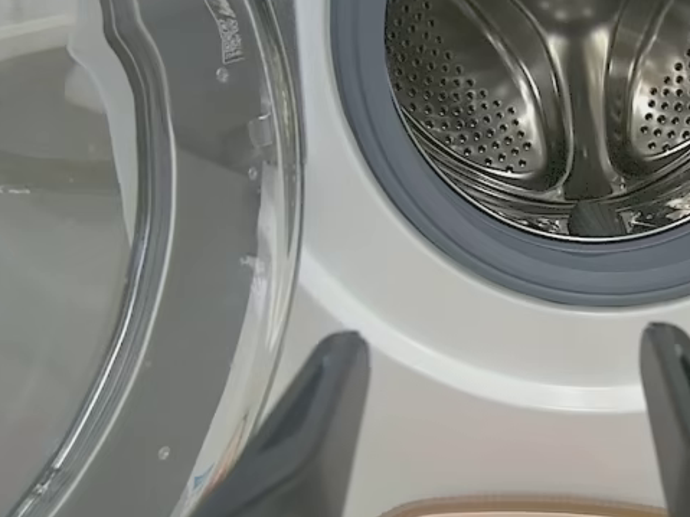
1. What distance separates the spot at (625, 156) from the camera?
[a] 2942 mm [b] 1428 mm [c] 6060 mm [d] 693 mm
d
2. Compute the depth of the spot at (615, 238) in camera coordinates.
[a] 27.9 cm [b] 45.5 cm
b
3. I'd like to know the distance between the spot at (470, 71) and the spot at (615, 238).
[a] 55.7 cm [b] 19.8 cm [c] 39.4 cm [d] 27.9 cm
d
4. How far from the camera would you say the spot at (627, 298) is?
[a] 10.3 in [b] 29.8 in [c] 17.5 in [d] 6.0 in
c
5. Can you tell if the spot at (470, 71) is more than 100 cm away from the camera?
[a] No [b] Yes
a
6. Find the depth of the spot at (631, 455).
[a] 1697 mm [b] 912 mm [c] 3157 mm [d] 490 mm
d
